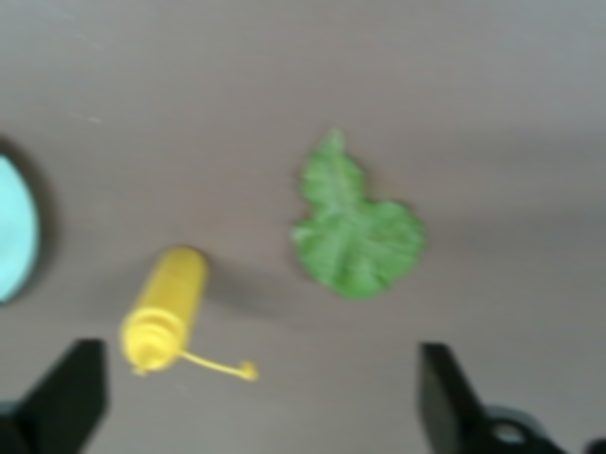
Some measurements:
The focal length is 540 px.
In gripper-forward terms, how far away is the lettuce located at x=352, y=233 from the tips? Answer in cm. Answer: 35 cm
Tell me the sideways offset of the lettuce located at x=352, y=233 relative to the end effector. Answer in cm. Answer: 6 cm right
